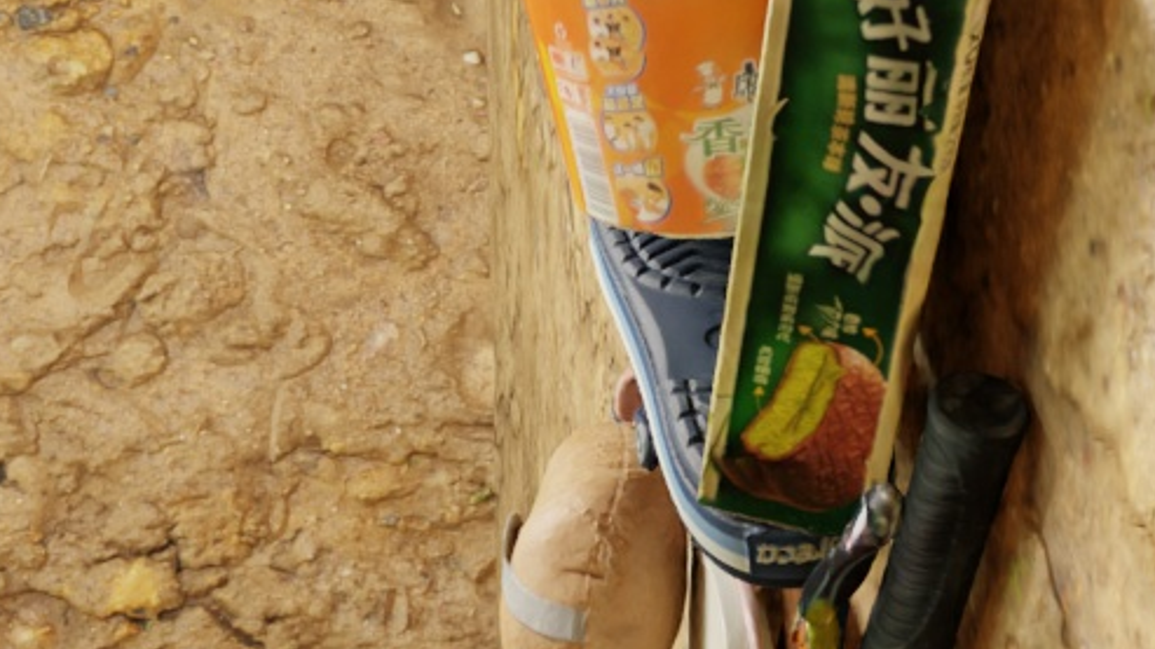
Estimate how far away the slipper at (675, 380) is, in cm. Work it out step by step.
Edge pixels: (621, 229), (800, 587)
Real size across the line of sight ≈ 15.8 cm
Size in pixels = √((800 - 621)² + (587 - 229)²) = 400 px
Focal length ≈ 2150 px
Depth = focal length × real size / size in pixels = 2150 × 15.8 / 400 = 84.9 cm
